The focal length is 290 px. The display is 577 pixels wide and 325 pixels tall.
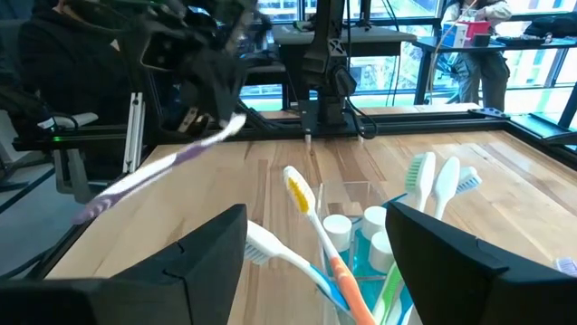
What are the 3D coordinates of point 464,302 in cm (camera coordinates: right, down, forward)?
(4.0, 3.2, 6.4)

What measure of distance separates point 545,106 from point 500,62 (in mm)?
1350

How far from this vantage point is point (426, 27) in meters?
3.059

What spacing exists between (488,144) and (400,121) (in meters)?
0.170

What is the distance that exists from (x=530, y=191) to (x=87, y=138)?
0.789 m

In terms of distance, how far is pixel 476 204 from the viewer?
0.392 metres

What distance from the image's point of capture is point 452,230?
0.079 meters

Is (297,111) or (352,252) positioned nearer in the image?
(352,252)

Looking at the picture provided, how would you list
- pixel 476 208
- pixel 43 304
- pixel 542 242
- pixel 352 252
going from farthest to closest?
pixel 476 208, pixel 542 242, pixel 352 252, pixel 43 304

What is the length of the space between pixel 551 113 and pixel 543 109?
0.116 m

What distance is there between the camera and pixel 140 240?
358 millimetres

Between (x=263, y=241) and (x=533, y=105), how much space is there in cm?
404.1

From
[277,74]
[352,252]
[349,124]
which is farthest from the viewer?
[277,74]

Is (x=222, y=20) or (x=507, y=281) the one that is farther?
(x=222, y=20)

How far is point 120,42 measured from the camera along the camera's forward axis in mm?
504

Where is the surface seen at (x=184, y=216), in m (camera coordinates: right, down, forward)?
(-0.140, 0.073, 0.394)

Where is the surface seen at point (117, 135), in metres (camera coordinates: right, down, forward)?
(-0.350, -0.056, 0.601)

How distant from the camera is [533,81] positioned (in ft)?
10.466

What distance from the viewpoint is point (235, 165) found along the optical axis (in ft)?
1.685

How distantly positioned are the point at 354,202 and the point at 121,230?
31.0 centimetres

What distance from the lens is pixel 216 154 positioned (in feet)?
1.819

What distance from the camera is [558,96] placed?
3.099 m

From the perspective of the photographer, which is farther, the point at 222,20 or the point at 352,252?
the point at 222,20
